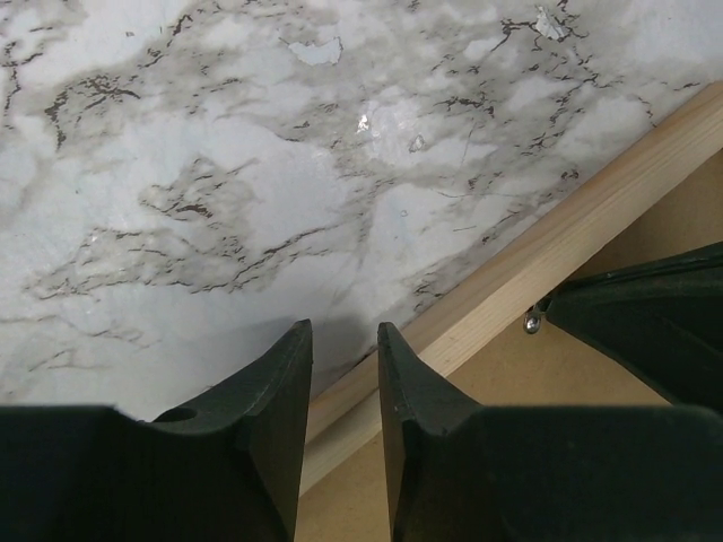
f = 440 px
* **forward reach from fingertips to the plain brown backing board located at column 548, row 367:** 0.005 m
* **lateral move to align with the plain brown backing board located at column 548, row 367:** Right 0.081 m
